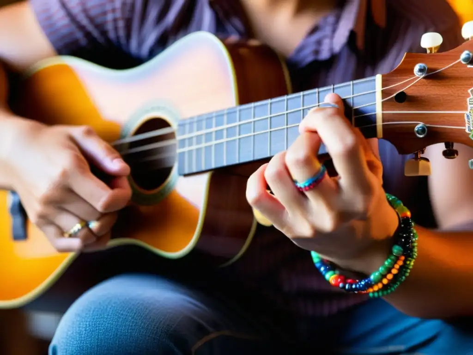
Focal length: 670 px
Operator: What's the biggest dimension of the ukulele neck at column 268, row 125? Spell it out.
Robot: Twenty centimetres
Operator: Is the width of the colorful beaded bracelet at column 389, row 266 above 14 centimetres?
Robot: Nope
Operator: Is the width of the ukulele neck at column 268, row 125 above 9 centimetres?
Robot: Nope
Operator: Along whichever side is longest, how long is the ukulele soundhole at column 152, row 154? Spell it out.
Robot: Nine centimetres
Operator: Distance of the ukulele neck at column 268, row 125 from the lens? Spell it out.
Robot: Sixty-four centimetres
